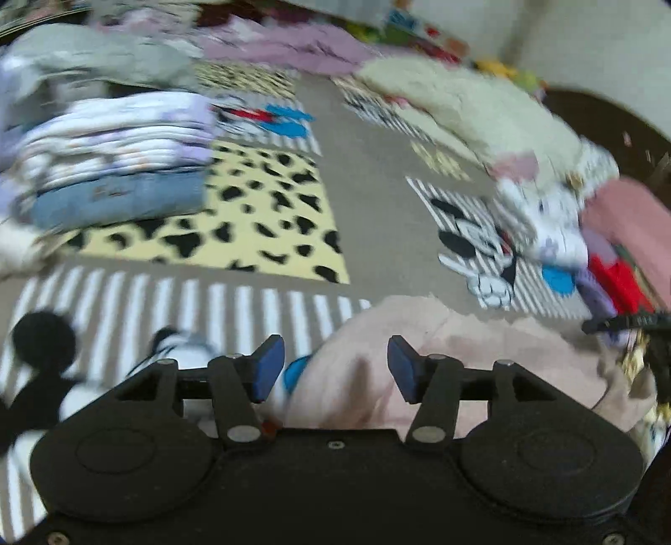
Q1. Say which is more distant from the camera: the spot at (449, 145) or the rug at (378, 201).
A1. My answer is the spot at (449, 145).

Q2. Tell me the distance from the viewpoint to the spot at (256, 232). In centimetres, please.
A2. About 31.6 cm.

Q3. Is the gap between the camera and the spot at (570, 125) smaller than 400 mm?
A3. No

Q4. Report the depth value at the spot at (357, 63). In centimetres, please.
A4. About 101.0 cm.

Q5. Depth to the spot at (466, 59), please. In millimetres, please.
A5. I'd say 1367 mm.

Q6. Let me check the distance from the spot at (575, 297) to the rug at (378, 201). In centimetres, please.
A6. 45.0 cm

